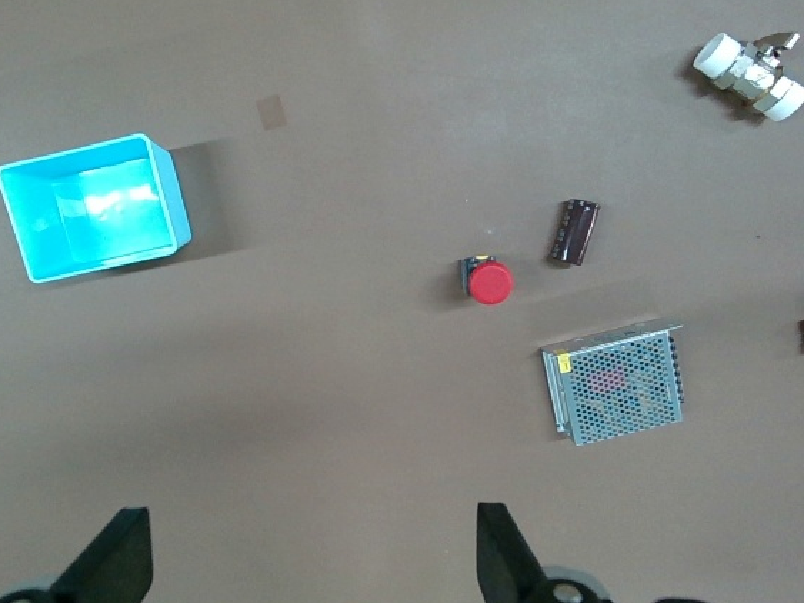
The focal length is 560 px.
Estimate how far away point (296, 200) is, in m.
0.560
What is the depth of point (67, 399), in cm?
60.6
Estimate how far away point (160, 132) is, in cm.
55.1
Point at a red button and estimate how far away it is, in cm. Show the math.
Location: (491, 282)
Edge pixels: (469, 282), (513, 282)
Apparent size = 513 - 469 = 44 px
Real size ≈ 4.0 cm
Distance = focal length × real size / apparent size = 560 × 4.0 / 44 = 50.9 cm
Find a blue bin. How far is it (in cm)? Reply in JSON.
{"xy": [97, 206], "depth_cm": 56.6}
